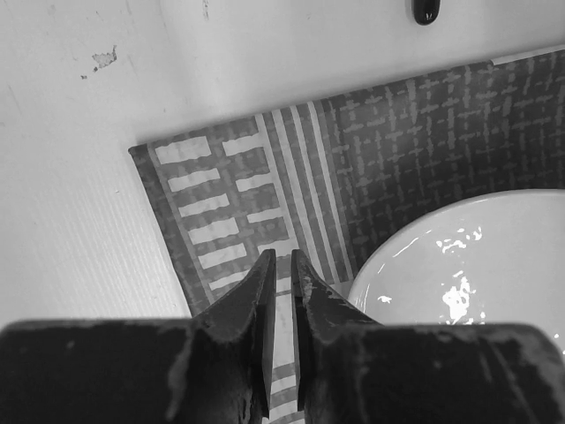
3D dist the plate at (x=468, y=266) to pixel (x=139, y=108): 23.9 cm
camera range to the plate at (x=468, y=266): 23.3 cm
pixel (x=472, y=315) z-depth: 25.4 cm
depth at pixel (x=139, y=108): 21.3 cm
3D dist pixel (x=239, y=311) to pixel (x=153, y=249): 17.7 cm
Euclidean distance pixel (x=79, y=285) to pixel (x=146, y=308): 5.0 cm
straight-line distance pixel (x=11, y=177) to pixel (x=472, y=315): 33.4 cm
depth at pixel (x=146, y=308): 25.2 cm
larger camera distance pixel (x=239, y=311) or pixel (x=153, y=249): pixel (x=153, y=249)
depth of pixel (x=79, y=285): 24.5 cm
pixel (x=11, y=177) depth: 22.1 cm
